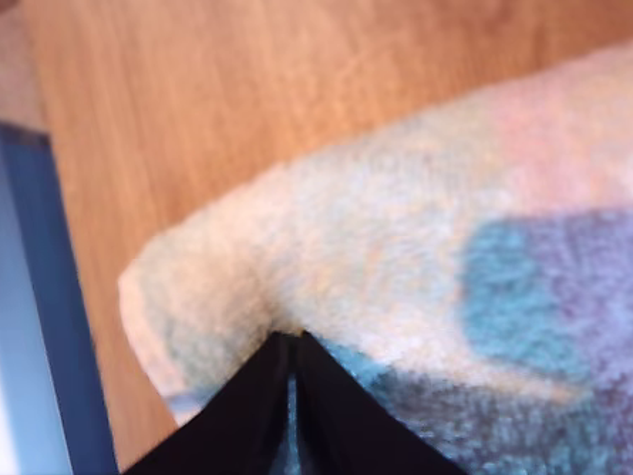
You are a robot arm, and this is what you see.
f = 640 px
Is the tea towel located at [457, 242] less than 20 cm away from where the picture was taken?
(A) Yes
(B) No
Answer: (A)
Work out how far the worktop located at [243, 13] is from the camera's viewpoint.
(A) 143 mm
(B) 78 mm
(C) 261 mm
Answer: (A)
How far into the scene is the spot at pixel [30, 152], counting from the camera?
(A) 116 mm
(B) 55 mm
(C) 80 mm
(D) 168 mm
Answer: (D)
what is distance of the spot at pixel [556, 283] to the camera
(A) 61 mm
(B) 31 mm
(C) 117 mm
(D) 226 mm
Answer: (C)
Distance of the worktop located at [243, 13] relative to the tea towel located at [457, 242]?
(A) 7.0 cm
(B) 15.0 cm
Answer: (A)
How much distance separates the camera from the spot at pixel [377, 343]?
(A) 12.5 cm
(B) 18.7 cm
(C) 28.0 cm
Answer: (A)
